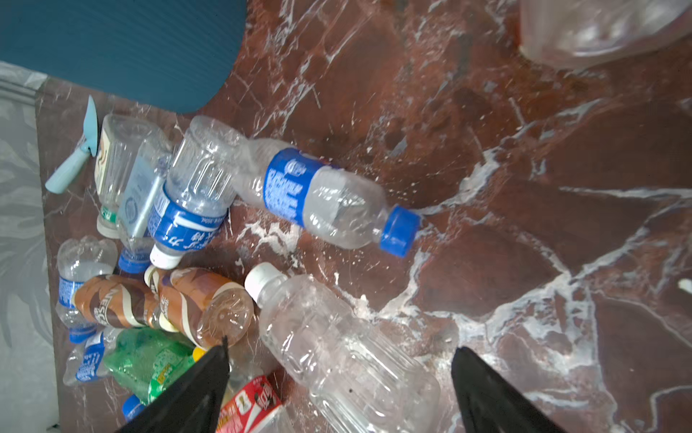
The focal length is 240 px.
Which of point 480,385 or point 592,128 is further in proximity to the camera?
point 592,128

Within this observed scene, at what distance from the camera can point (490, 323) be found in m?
0.169

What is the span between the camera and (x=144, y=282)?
0.327 metres

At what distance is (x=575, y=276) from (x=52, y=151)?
0.860 meters

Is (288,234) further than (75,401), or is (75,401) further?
(75,401)

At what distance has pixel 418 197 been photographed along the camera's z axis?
0.623ft

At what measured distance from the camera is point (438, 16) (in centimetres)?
18.4

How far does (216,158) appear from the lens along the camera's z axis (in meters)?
0.215

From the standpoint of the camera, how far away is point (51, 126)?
0.524 metres

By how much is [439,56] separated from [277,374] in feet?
1.001

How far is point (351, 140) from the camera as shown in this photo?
21.5 cm

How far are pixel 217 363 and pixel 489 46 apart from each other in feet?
0.765

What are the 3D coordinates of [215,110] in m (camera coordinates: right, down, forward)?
(-0.147, -0.121, 0.292)

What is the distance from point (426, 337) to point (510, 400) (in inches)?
5.09

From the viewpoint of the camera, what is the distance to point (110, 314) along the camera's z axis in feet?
0.979

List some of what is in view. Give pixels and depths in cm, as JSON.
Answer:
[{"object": "white cap", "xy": [264, 281], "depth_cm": 17.2}]

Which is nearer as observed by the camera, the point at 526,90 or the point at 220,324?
the point at 526,90

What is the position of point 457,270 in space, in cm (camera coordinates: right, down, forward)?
(8.7, 3.6, 17.8)
